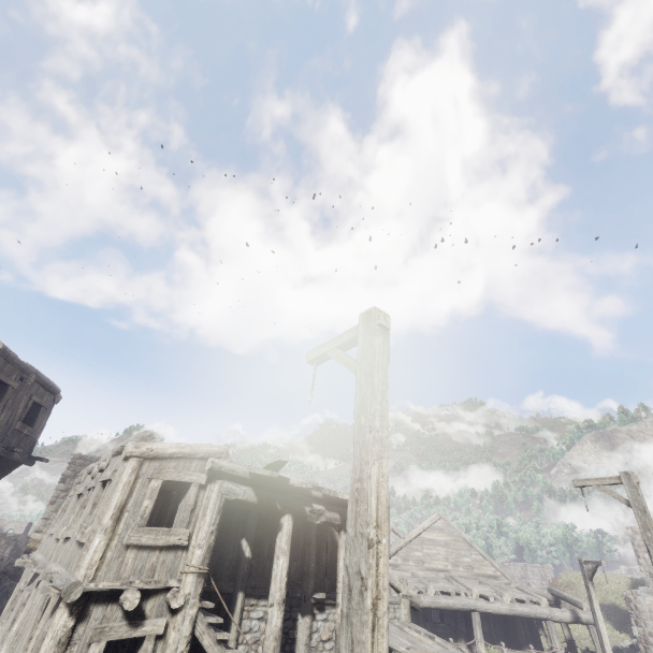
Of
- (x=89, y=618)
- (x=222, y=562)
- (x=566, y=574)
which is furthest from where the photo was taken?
(x=566, y=574)

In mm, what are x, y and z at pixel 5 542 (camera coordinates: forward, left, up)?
(34248, 31089, -21148)

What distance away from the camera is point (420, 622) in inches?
707

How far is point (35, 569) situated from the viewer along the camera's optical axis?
9.27 meters

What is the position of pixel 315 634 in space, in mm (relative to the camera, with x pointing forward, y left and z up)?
(11044, 337, -9837)

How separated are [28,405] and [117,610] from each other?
11174mm

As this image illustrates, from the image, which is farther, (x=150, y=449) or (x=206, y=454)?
(x=206, y=454)

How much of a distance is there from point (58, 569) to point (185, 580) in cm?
296

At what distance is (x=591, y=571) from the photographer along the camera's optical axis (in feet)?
53.4

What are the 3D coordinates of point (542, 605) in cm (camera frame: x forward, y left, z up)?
(1772, -1125, -1451)

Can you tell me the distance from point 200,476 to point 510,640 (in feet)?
76.3

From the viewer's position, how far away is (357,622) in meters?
2.76

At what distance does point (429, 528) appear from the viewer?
68.2 ft

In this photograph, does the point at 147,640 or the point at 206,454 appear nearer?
the point at 147,640

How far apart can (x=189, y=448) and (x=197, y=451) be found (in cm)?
21

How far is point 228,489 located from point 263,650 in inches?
144

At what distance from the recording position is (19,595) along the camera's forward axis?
1120cm

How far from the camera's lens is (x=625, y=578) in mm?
27163

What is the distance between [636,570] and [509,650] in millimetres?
92132

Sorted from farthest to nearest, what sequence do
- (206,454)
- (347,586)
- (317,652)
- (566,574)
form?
(566,574)
(317,652)
(206,454)
(347,586)

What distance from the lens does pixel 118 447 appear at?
925 cm

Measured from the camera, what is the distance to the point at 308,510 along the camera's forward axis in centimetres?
1007

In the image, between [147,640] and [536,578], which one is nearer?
[147,640]
